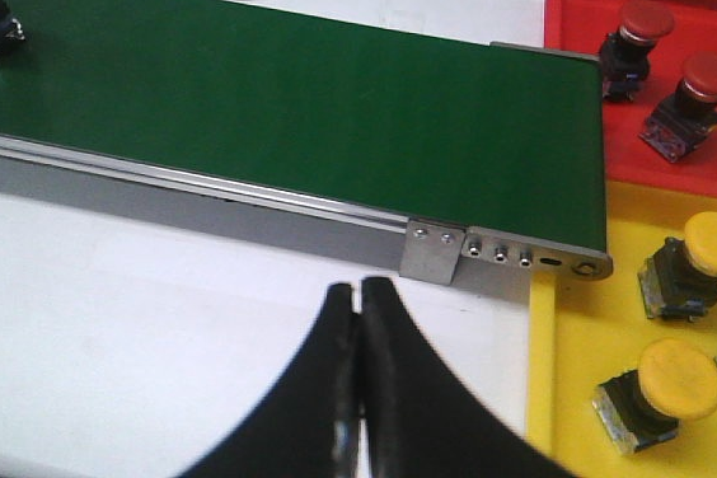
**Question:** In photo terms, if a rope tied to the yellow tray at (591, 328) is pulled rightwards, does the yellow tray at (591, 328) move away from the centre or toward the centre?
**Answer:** Away from the centre

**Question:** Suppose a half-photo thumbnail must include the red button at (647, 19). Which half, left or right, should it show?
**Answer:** Right

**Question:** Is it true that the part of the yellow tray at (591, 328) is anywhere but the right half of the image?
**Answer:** No

